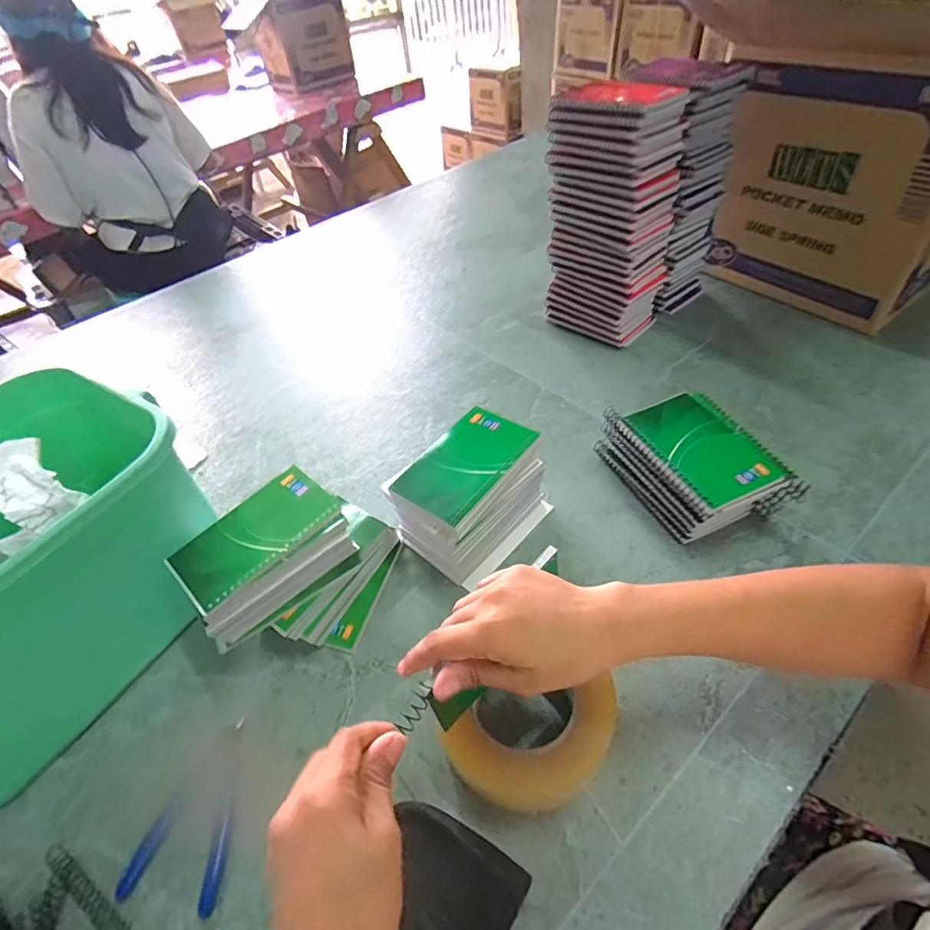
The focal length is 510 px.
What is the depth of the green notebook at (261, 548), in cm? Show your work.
Opposite edges: (186, 592), (323, 488)
Physical size ≈ 14.7 cm
Size in pixels = sqrt((323 - 186)^2 + (592 - 488)^2) = 172 px
Distance = focal length * physical size / size in pixels = 510 * 14.7 / 172 = 43.6 cm
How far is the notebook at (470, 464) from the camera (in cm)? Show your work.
Opposite edges: (418, 518), (521, 425)
Physical size ≈ 12.7 cm
Size in pixels = sqrt((521 - 418)^2 + (518 - 425)^2) = 139 px
Distance = focal length * physical size / size in pixels = 510 * 12.7 / 139 = 46.6 cm
